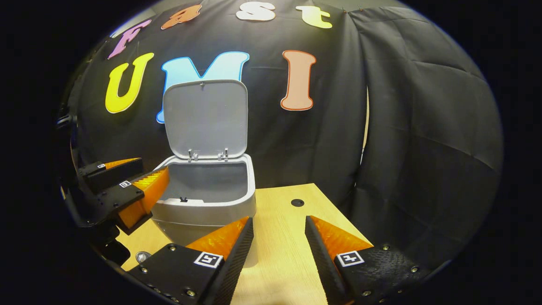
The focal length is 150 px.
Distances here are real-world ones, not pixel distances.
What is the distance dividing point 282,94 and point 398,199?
0.723 metres

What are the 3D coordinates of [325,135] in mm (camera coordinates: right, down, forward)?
(252, -90, 656)

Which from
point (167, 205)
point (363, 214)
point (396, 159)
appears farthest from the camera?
point (363, 214)

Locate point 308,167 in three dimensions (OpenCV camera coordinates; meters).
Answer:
(0.179, 0.080, 0.705)

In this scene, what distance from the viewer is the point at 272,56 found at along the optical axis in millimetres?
476

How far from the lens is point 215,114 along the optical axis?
289 mm

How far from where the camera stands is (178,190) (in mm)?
324

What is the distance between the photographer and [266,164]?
0.640 metres

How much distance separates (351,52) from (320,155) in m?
0.647

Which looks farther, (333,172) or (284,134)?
(333,172)

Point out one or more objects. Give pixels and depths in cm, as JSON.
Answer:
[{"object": "dark round insert", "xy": [298, 202], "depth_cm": 58.3}]

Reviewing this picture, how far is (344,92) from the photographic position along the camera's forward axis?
58.5 cm

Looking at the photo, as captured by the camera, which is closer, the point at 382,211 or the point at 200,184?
the point at 200,184

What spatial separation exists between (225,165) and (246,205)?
18.4cm

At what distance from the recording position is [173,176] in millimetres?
302

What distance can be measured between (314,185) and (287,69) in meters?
0.623

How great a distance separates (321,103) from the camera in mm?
602

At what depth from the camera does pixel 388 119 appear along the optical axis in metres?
0.481
